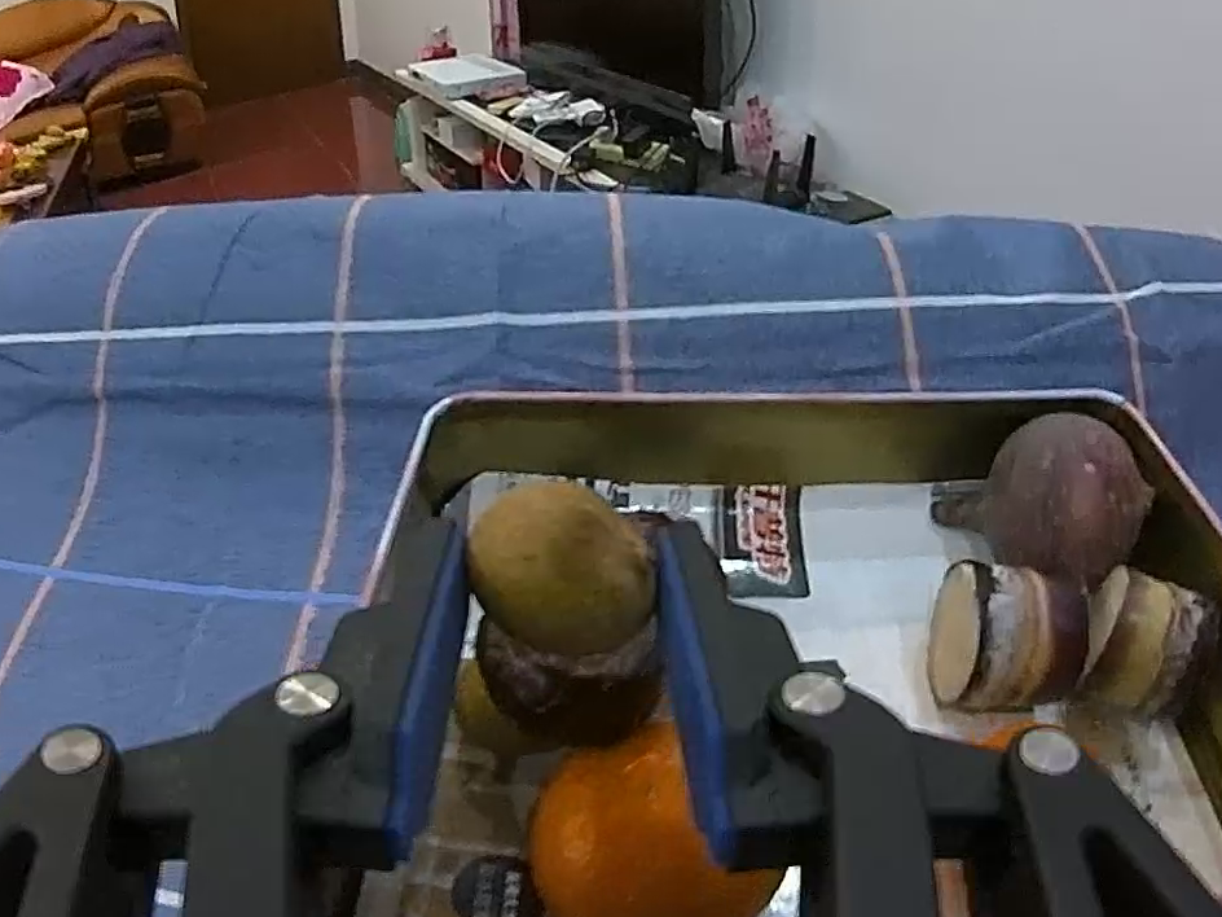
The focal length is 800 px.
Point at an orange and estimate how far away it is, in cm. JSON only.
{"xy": [620, 860], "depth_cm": 11.2}
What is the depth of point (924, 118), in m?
1.186
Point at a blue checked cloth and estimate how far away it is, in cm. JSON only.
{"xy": [96, 468], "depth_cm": 23.8}
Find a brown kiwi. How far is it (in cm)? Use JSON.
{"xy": [563, 573], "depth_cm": 10.7}
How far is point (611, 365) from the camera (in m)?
0.240
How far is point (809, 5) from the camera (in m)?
1.330
